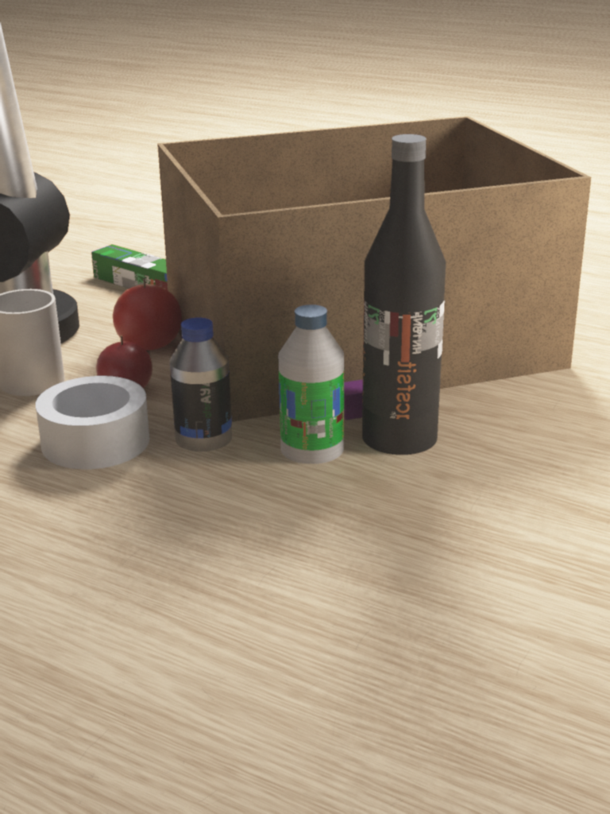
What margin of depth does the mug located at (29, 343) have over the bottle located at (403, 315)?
16.6cm.
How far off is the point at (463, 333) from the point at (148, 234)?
67.3cm.
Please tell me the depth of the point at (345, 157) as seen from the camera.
138.6cm.
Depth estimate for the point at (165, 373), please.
126.5cm.
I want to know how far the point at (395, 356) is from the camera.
104.5cm.
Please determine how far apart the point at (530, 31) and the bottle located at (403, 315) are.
262.1cm.
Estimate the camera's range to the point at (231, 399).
114.7cm.
